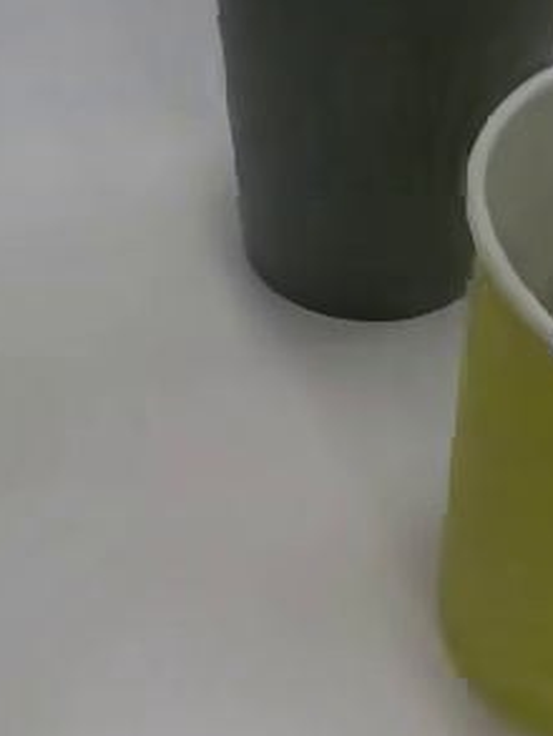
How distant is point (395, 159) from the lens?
51.9 centimetres

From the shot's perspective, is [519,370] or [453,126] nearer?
[519,370]

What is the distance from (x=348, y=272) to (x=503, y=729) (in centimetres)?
27.0

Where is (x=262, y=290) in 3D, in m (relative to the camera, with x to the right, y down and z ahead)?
(-0.009, -0.045, 0.616)

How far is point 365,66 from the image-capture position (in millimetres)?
481

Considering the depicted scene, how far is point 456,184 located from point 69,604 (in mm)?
293

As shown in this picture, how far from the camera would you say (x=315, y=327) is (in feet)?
1.953

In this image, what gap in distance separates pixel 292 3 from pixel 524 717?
333 millimetres

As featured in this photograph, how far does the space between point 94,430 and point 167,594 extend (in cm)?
11.3

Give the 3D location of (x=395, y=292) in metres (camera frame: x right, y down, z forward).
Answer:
(0.068, -0.041, 0.584)

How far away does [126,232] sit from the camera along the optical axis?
0.652 meters

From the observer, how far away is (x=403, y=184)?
0.529 metres

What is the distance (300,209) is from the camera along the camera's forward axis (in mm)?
562

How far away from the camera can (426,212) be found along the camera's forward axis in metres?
0.545

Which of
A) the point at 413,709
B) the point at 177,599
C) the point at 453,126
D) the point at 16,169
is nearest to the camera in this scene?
the point at 413,709

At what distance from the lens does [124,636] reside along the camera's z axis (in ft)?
1.469
